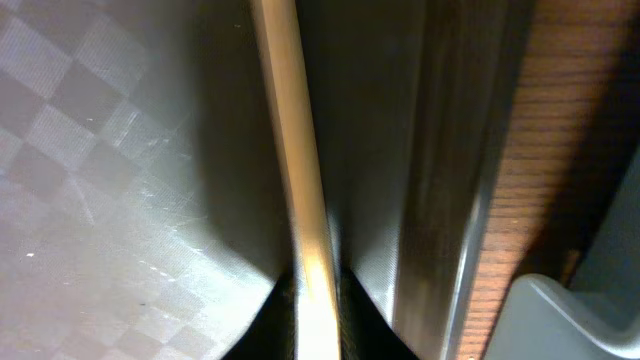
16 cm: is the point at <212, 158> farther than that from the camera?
No

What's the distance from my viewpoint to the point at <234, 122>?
7.4 cm

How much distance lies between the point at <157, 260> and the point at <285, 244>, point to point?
3.6 cm

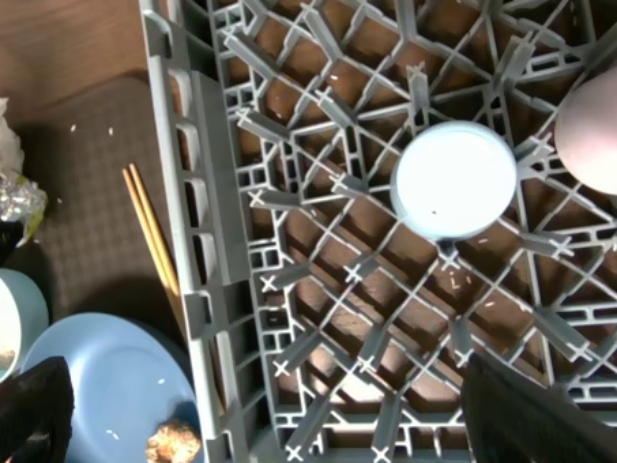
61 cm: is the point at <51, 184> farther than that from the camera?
No

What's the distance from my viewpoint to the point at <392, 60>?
32.8 cm

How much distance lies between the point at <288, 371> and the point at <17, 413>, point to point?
21.1 cm

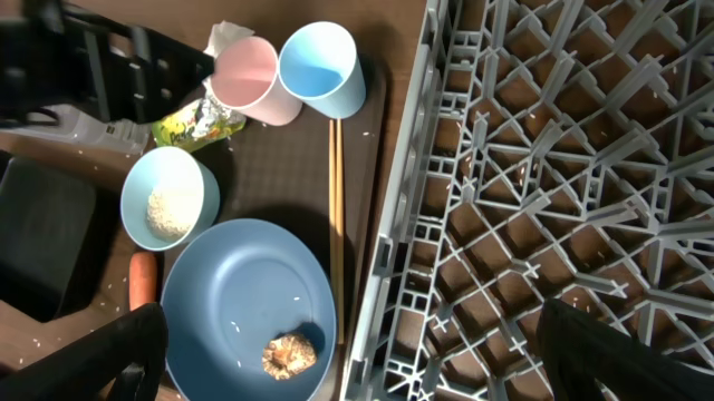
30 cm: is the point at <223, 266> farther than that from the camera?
Yes

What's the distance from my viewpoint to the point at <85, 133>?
40.7 cm

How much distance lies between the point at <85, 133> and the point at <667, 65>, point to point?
58.7 cm

